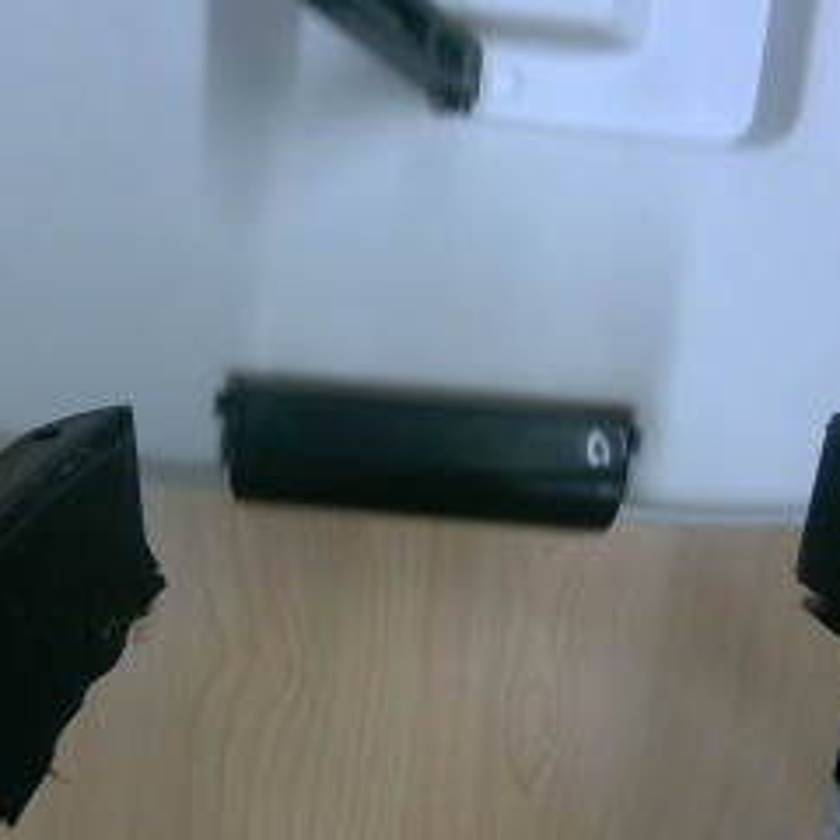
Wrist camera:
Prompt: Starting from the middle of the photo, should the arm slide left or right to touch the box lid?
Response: left

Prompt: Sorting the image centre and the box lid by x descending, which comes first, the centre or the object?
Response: the centre

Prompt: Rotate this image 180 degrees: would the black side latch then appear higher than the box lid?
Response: yes

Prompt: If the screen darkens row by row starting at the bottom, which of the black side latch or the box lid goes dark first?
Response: the black side latch

